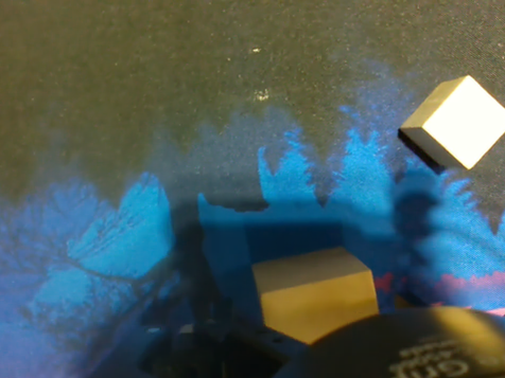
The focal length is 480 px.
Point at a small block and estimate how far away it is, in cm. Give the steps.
Position in the image: (456, 125)
Edges: (429, 97), (488, 151)
Size in the image = √((488 - 429)² + (151 - 97)²) = 80 px
Real size ≈ 3.7 cm
Depth = focal length × real size / size in the image = 480 × 3.7 / 80 = 22.2 cm
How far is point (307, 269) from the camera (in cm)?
21.9
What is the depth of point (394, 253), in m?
0.25
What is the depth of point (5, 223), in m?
0.24
